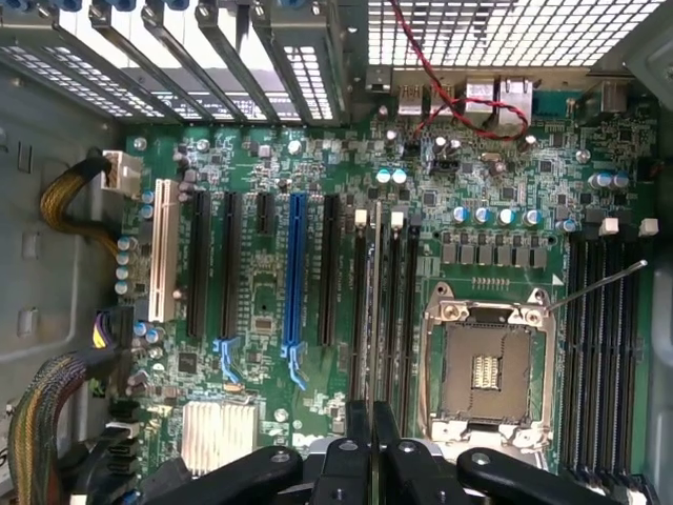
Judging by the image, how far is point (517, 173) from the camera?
0.245 m

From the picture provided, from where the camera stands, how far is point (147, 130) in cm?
26.5

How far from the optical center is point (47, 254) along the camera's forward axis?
8.54 inches

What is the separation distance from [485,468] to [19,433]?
0.197 metres

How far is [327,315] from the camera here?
9.69 inches

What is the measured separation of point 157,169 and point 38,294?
0.100 meters

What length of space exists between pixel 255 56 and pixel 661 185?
9.20 inches

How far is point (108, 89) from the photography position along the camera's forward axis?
0.211 metres

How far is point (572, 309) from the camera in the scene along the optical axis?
237mm

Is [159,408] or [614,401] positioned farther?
[159,408]

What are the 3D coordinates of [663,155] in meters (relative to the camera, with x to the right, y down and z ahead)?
(0.188, -0.059, 0.234)

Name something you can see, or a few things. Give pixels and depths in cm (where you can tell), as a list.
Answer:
- memory stick (375,317)
- processor socket (486,368): 24.5 cm

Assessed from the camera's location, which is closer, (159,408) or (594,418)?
(594,418)

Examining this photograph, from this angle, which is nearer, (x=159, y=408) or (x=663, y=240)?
(x=663, y=240)

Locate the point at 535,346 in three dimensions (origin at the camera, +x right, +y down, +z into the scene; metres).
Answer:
(0.118, 0.053, 0.242)

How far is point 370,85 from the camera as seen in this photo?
8.87 inches

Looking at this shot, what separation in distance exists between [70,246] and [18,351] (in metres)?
0.062

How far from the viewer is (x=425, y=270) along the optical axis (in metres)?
0.250
